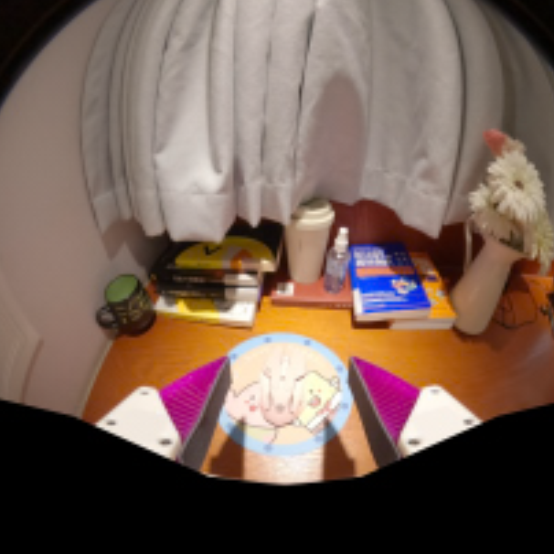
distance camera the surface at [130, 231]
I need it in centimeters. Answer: About 44.8 centimetres
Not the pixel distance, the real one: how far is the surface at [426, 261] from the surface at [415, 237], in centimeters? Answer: About 6.6 centimetres
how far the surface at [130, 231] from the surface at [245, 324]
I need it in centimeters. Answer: About 32.3 centimetres
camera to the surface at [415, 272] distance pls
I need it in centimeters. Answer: About 43.8 centimetres
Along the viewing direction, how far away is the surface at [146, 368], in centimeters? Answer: About 36.4 centimetres
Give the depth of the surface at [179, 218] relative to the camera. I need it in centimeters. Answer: About 29.3 centimetres
